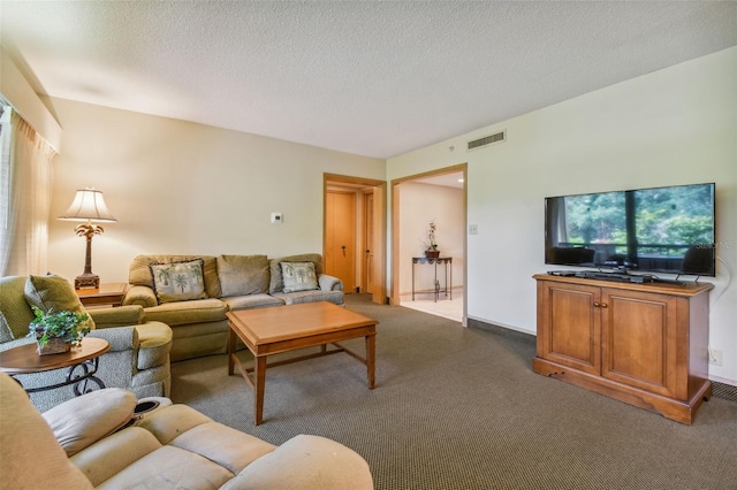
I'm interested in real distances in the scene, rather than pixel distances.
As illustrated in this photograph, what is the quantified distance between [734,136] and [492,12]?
6.61 feet

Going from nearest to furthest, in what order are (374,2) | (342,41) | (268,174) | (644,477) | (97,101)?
(644,477), (374,2), (342,41), (97,101), (268,174)

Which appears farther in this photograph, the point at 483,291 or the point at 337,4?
the point at 483,291

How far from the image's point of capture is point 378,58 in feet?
7.89

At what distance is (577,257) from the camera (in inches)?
113

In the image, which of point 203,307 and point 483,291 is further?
point 483,291

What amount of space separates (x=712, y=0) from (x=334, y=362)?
363 cm

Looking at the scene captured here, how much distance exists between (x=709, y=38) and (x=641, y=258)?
1588mm

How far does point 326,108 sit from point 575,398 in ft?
11.3

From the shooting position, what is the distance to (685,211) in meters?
2.25

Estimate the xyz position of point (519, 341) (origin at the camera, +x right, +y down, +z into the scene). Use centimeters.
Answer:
(172, 109, 356)

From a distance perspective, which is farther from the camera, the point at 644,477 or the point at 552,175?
the point at 552,175

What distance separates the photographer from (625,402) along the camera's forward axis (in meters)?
2.23

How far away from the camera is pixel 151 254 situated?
3617mm

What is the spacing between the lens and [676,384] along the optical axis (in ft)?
6.65

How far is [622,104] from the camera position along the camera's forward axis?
9.20ft

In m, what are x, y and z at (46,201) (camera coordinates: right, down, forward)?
(-3.05, -0.41, 2.96)

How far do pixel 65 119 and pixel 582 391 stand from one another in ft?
17.6

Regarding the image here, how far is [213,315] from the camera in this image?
10.1 ft

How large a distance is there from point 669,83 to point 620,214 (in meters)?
1.14

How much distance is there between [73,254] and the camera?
3242mm

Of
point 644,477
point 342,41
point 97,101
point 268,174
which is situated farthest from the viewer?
point 268,174

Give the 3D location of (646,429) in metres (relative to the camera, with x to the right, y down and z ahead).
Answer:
(1.72, 1.14, 1.93)
